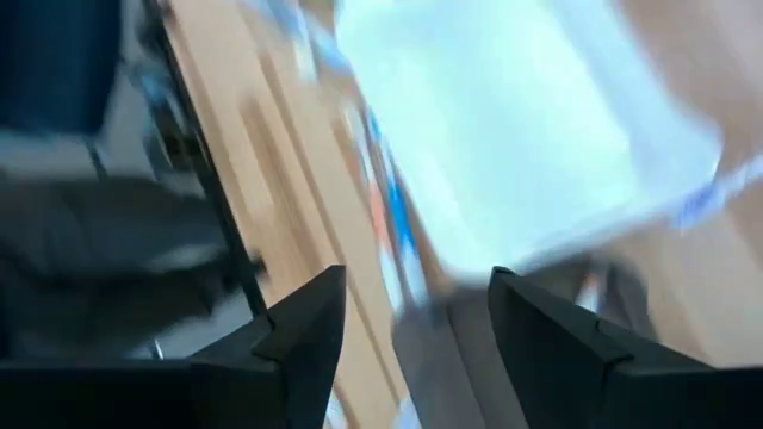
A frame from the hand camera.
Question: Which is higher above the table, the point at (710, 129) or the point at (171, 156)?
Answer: the point at (171, 156)

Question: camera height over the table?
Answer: about 29.2 centimeters

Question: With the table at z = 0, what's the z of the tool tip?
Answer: about 19.0 centimeters

